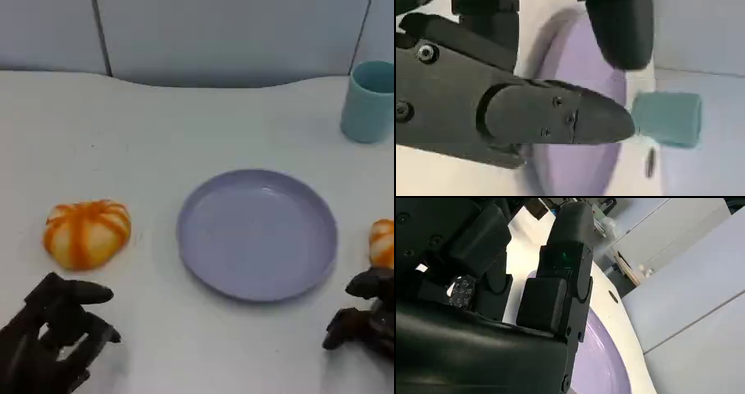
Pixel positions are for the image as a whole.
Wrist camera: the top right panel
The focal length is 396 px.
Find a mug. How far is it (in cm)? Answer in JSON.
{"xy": [669, 117], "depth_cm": 60.5}
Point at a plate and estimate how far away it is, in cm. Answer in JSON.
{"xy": [575, 172], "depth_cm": 41.2}
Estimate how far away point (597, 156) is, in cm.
45.3
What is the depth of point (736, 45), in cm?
65.2
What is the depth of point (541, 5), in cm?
34.1
